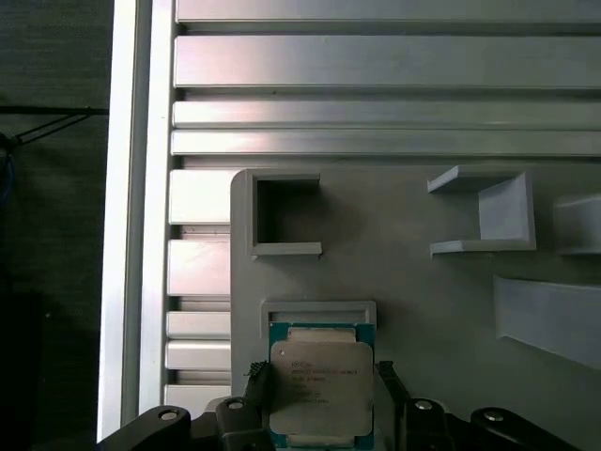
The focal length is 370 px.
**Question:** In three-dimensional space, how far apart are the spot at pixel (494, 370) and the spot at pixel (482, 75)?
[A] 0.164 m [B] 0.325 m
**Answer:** A

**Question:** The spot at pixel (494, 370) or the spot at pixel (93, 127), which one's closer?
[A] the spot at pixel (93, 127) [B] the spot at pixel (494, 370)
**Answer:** B

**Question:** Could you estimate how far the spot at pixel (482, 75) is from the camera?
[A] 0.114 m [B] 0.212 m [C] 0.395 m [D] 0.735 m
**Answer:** B

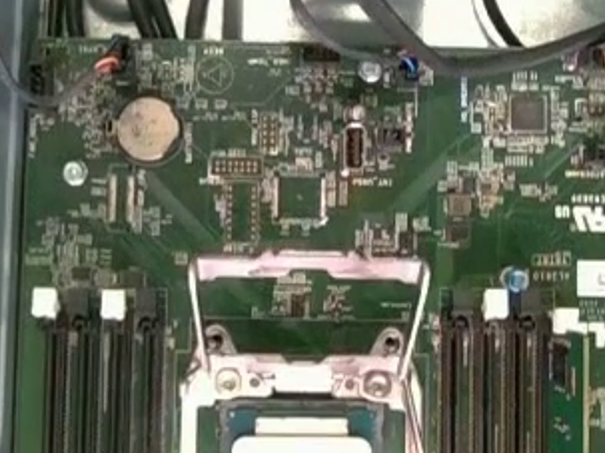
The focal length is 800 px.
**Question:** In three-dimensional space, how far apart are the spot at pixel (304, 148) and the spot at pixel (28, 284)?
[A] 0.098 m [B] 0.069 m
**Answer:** A

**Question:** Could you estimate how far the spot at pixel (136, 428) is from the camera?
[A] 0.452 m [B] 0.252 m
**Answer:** B

